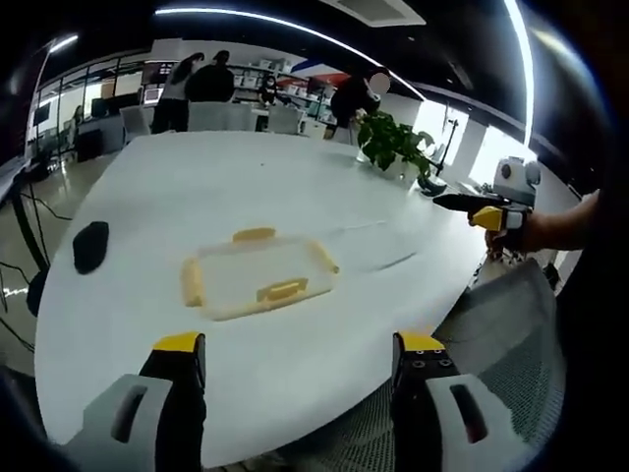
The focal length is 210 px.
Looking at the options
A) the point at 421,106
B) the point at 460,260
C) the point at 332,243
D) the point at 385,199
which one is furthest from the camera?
the point at 421,106

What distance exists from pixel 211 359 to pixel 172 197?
1.080 ft

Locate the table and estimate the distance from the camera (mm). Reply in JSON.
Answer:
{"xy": [246, 187], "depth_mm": 445}

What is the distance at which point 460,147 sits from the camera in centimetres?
396.8

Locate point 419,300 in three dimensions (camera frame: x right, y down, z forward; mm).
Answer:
(175, 99, 285)

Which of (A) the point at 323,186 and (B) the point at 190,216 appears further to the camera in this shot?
(A) the point at 323,186

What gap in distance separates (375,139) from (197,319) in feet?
2.96

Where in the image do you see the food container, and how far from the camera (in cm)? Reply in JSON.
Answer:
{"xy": [257, 276], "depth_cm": 25.2}

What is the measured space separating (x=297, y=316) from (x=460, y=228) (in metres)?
0.74

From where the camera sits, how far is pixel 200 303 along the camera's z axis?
7.81 inches

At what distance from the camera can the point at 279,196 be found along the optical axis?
1.461ft

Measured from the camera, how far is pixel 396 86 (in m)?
4.82

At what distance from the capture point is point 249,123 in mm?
1337

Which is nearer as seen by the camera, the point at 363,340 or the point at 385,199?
the point at 363,340

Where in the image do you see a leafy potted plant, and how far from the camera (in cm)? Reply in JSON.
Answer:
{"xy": [396, 145], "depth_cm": 75.6}

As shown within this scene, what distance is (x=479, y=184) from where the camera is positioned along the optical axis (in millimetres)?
3655

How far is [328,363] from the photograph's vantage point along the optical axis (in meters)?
0.18

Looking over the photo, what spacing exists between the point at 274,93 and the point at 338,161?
4330 mm

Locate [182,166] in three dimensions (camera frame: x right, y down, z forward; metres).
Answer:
(-0.348, -0.196, 0.476)

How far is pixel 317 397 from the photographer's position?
14.9 centimetres
